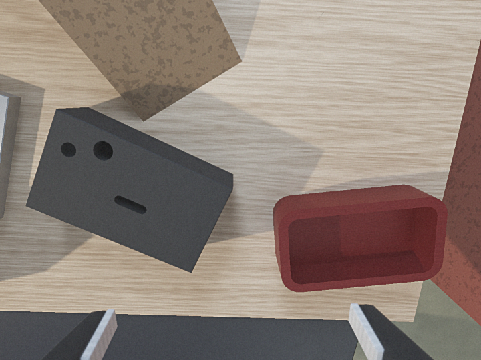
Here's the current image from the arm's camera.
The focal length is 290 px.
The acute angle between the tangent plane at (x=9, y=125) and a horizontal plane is 90 degrees.
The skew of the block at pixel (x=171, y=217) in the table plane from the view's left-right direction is 26 degrees.
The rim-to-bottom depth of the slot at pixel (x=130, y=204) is 0.3 in.
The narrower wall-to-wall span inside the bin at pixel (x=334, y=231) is 1.8 in.
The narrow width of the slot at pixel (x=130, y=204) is 0.2 in.
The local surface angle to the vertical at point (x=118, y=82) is 63 degrees.
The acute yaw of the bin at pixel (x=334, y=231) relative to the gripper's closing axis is 5 degrees.
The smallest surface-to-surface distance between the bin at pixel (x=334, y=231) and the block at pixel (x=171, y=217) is 1.4 in.
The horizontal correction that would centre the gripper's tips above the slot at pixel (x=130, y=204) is 2.3 in.
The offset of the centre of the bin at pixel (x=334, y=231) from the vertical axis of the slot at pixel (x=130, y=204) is 5.5 in.
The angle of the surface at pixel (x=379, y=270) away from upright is 0 degrees.
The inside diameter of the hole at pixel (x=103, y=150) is 0.4 in.
